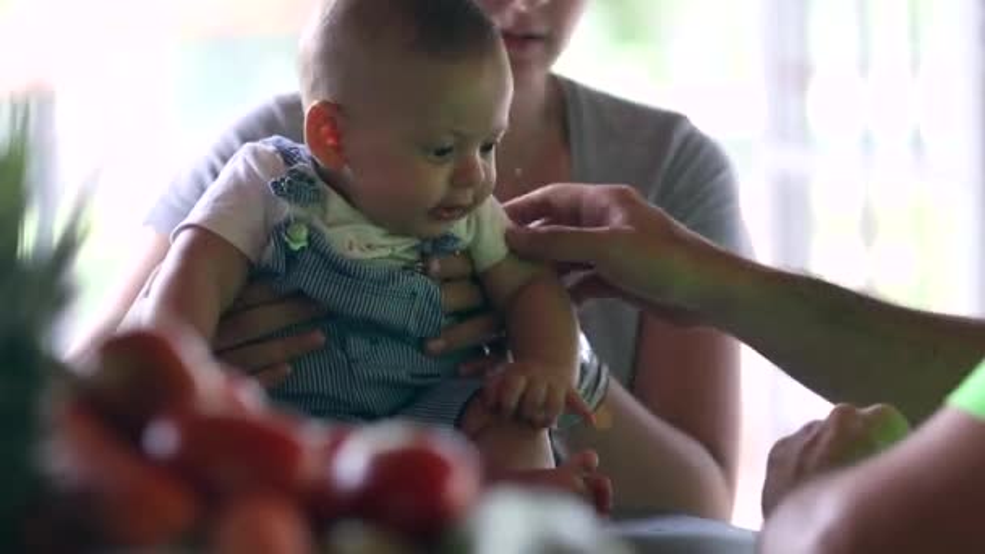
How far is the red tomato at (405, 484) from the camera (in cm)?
104.5
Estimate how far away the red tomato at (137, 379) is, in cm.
110.1
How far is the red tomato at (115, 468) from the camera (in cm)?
97.0
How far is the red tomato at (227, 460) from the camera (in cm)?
101.6
